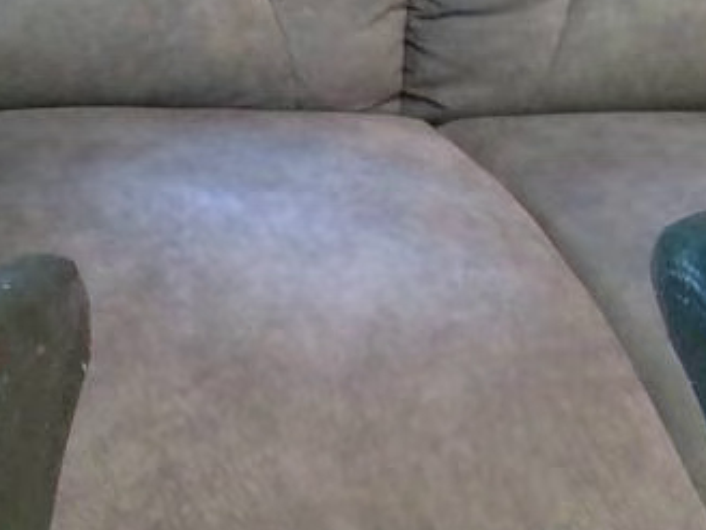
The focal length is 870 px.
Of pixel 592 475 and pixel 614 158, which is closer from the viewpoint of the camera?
pixel 592 475

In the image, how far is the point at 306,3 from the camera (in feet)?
2.446

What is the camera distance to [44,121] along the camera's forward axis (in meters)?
0.646

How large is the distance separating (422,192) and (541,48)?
28.2cm

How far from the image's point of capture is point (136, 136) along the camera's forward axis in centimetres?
62.9

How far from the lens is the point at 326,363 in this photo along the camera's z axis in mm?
420

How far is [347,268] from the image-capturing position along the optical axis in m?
0.486

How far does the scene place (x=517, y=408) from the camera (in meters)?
0.430

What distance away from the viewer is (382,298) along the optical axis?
1.532 ft

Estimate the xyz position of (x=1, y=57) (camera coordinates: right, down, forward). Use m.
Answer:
(-0.282, -0.167, 0.666)

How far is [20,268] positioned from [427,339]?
368mm

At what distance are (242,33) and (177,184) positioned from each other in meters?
0.225

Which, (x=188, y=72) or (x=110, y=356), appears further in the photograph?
(x=188, y=72)

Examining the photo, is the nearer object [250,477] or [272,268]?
[250,477]

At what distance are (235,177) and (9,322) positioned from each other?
502 millimetres

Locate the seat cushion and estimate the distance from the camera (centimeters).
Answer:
(295, 274), 47.1 centimeters

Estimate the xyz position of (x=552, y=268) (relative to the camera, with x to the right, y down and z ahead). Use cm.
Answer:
(12.0, 0.2, 54.7)

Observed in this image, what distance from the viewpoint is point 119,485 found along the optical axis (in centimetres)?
35.3
